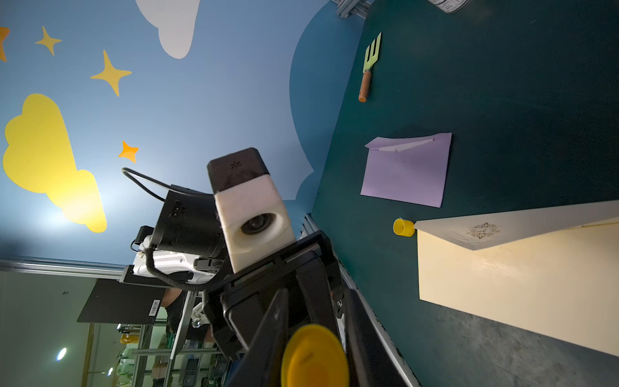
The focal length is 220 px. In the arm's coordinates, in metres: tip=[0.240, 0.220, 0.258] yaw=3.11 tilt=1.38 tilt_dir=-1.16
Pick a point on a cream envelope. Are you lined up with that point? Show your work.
Cream envelope: at (525, 269)
Where the gripper would land, going straight down: (599, 329)
Offset right in the image ~ -0.026 m
Offset up in the image ~ 0.050 m
Image right, in the arm's axes = (cos(yaw), sin(yaw)) = (cos(3.11), sin(3.11)) = (-1.000, 0.032)
Image up, in the arm's axes = (-sin(yaw), cos(yaw)) = (-0.032, -1.000)
Move = offset right * image right + offset up * image up = -0.026 * (-1.000, 0.032) + 0.050 * (-0.032, -1.000) = (0.024, -0.051) m
New position = tip + move = (0.240, 0.220) + (0.024, -0.051) = (0.264, 0.169) m
Distance to move = sqrt(0.024**2 + (-0.051)**2) = 0.056 m
Lined up (within 0.02 m)? 0.056 >= 0.02, so no
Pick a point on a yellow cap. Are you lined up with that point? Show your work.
Yellow cap: at (314, 364)
Where the gripper would land, going straight down: (599, 329)
Offset right in the image ~ 0.018 m (measured parallel to the ground, though from here the point appears left of the landing spot)
Offset up in the image ~ -0.017 m
Image right, in the arm's axes = (cos(yaw), sin(yaw)) = (cos(3.11), sin(3.11)) = (-1.000, 0.032)
Image up, in the arm's axes = (-sin(yaw), cos(yaw)) = (-0.032, -1.000)
Move = offset right * image right + offset up * image up = 0.018 * (-1.000, 0.032) + (-0.017) * (-0.032, -1.000) = (-0.017, 0.018) m
New position = tip + move = (0.240, 0.220) + (-0.017, 0.018) = (0.223, 0.238) m
Distance to move = sqrt((-0.017)**2 + 0.018**2) = 0.025 m
Lined up (within 0.02 m)? 0.025 >= 0.02, so no
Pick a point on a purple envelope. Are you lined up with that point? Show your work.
Purple envelope: at (407, 163)
Where the gripper would land, going straight down: (599, 329)
Offset right in the image ~ -0.113 m
Offset up in the image ~ 0.252 m
Image right, in the arm's axes = (cos(yaw), sin(yaw)) = (cos(3.11), sin(3.11)) = (-1.000, 0.032)
Image up, in the arm's axes = (-sin(yaw), cos(yaw)) = (-0.032, -1.000)
Move = offset right * image right + offset up * image up = -0.113 * (-1.000, 0.032) + 0.252 * (-0.032, -1.000) = (0.105, -0.256) m
New position = tip + move = (0.240, 0.220) + (0.105, -0.256) = (0.345, -0.036) m
Distance to move = sqrt(0.105**2 + (-0.256)**2) = 0.277 m
Lined up (within 0.02 m)? 0.277 >= 0.02, so no
